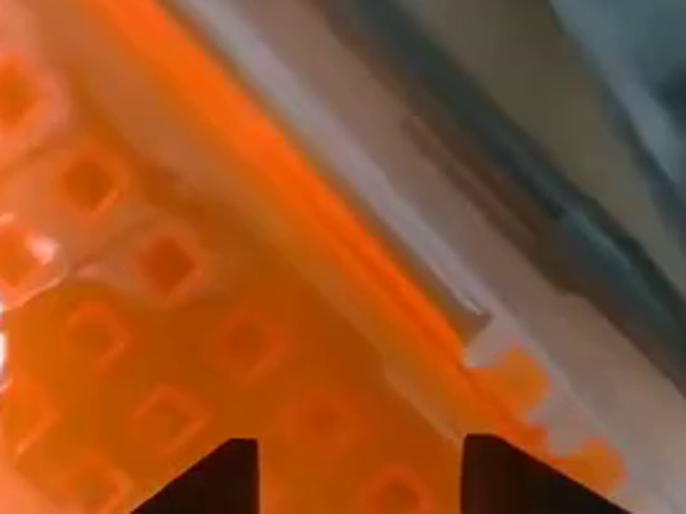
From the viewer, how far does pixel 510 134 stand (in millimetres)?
120

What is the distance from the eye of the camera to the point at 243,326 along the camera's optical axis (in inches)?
4.91

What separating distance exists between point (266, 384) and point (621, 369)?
0.05 metres

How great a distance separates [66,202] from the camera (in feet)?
0.41

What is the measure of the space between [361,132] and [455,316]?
3.1cm

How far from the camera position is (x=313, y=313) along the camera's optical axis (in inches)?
4.90

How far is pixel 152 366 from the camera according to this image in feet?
0.42

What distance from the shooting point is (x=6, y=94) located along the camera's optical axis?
12.4 cm

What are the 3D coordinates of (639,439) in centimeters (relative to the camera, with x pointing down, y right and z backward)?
(2.8, 4.5, -12.5)

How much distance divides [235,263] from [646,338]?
62mm

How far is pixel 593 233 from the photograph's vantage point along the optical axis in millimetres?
121

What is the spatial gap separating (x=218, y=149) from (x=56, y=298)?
0.04 m

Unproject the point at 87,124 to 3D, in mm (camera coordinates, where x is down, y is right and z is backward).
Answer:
(-20, -39, -124)

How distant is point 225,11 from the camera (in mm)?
122

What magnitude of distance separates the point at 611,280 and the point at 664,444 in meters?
0.03

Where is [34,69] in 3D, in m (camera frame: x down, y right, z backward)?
(-0.028, -0.047, -0.124)

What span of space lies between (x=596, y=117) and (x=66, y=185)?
0.257 feet

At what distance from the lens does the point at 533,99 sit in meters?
0.12
